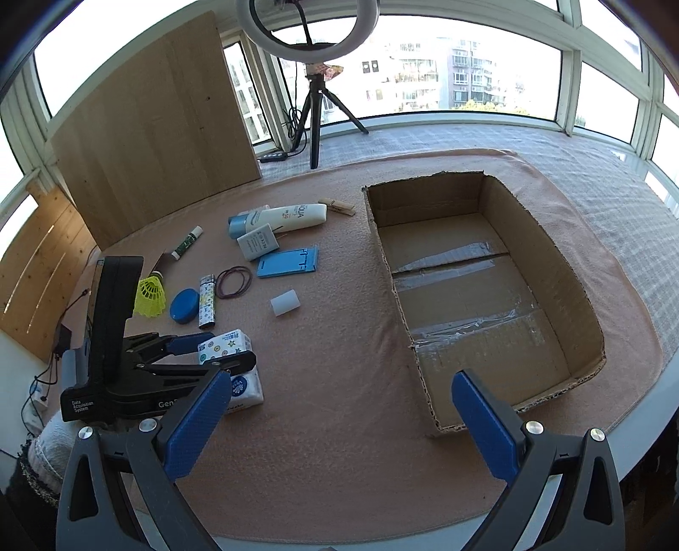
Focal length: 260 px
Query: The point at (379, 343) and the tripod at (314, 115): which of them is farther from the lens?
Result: The farther one is the tripod at (314, 115).
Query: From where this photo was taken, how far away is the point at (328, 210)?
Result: Approximately 37.4 centimeters.
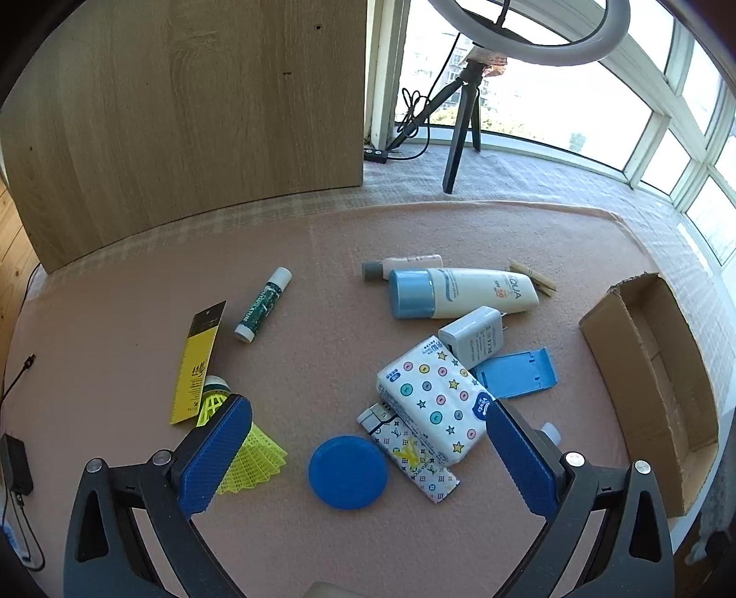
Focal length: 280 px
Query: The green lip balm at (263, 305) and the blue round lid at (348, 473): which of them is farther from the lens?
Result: The farther one is the green lip balm.
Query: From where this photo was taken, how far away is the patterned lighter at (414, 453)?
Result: Approximately 16.8 centimeters.
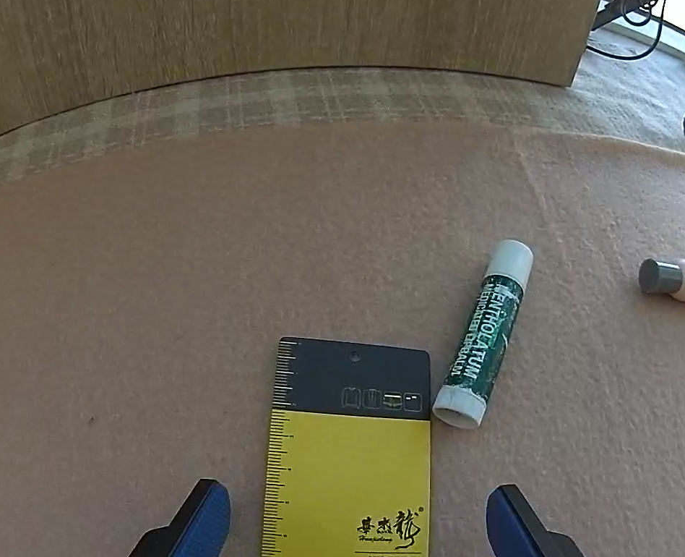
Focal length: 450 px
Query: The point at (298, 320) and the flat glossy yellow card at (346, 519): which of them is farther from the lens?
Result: The farther one is the point at (298, 320).
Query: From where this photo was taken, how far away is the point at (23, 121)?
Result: Approximately 19.8 centimeters.
